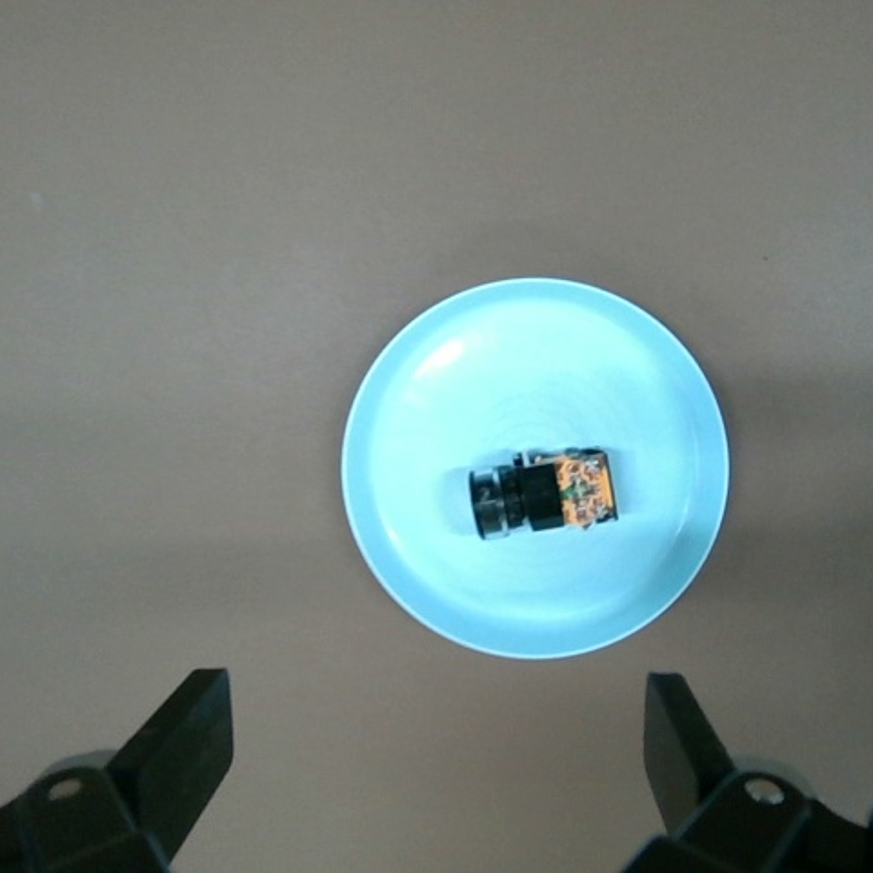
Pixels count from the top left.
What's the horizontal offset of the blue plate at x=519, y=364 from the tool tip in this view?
2.8 cm right.
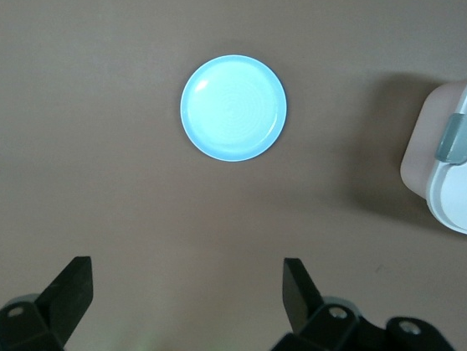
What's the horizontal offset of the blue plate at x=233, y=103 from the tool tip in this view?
5.6 cm right.
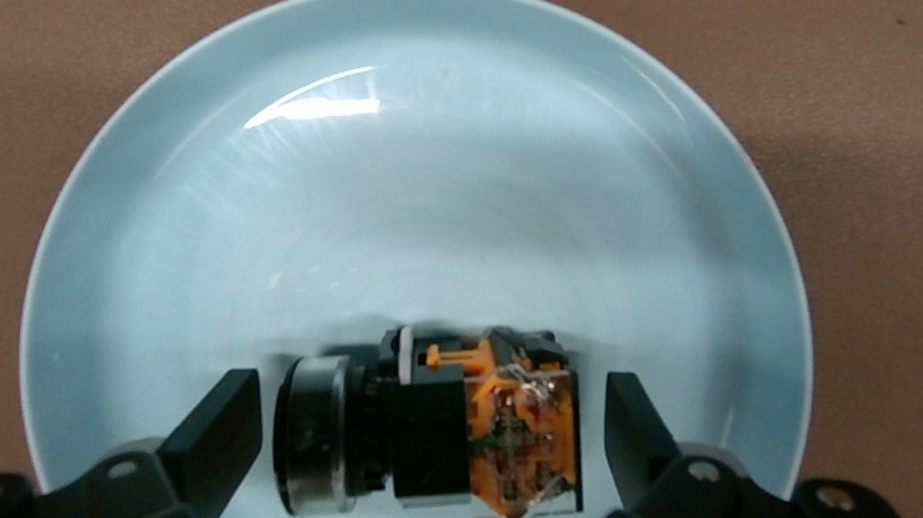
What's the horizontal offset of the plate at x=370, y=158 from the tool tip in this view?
1.5 cm left.
